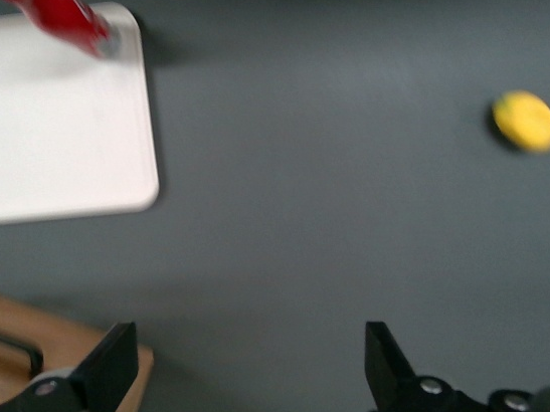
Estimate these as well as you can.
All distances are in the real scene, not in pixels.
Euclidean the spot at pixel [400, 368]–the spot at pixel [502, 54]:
54.7 centimeters
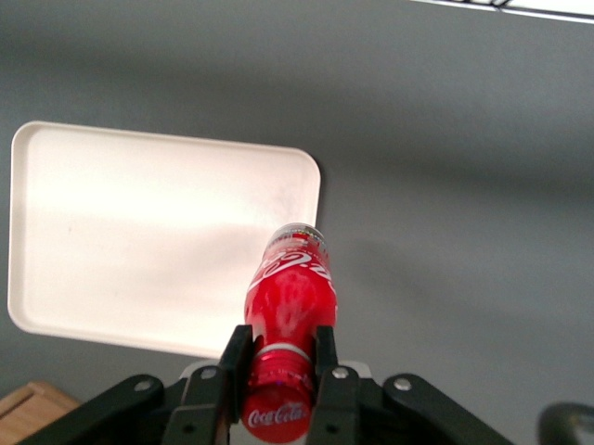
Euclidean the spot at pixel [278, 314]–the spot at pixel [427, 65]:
37.6 centimeters
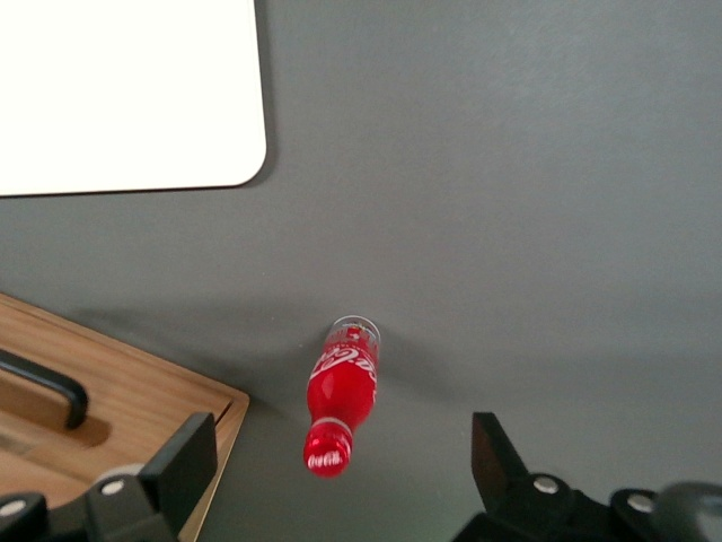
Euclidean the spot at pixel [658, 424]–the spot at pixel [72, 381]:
52.8 centimeters
